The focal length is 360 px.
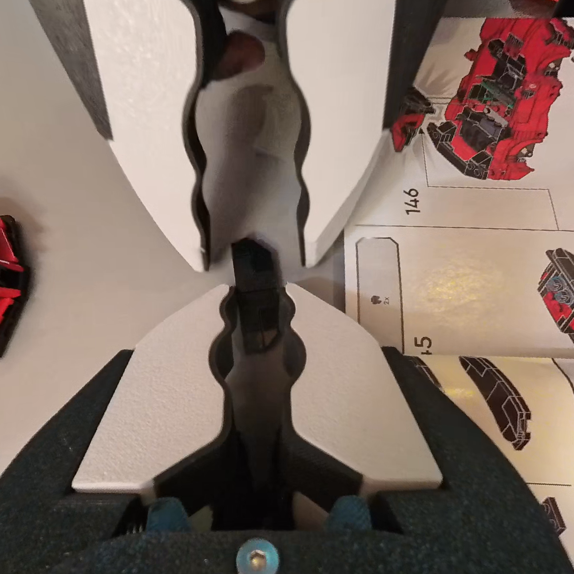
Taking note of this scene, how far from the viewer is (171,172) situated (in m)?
0.110

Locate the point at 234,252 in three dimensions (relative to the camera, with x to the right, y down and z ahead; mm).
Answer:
(-23, -13, 148)

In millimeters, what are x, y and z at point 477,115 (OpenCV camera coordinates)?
(85, -77, 180)

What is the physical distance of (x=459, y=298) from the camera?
0.147 m

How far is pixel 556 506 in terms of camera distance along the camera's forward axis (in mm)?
109

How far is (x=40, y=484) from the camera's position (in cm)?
5.7

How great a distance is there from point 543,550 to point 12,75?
266 millimetres

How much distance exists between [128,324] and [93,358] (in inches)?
0.74

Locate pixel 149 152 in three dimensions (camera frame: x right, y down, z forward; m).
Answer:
(-0.042, -0.039, 0.106)

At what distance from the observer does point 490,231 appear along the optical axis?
15.8cm

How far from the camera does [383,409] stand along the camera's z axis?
0.077 metres

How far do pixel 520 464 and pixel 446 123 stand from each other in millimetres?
144

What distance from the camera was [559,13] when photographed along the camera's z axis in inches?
14.23

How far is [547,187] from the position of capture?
0.167 metres

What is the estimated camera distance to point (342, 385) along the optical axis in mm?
83
